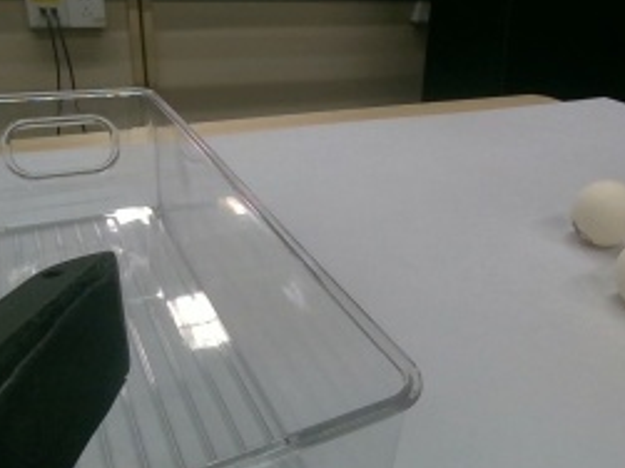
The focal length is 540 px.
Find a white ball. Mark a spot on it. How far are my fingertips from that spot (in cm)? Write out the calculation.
Where the fingertips would meet: at (378, 267), depth: about 11.2 cm
White ball: at (608, 205), depth: about 30.8 cm
Ahead = object depth - fingertip depth = 30.8 - 11.2 = 19.6 cm
Right of the fingertips: about 15.2 cm
Down from the fingertips: about -2.4 cm
Distance = sqrt(ahead^2 + right^2 + down^2) = sqrt(19.6^2 + 15.2^2 + (-2.4)^2) = 24.9 cm
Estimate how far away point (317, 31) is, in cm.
161.0
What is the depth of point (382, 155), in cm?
43.3
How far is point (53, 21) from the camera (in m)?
1.245
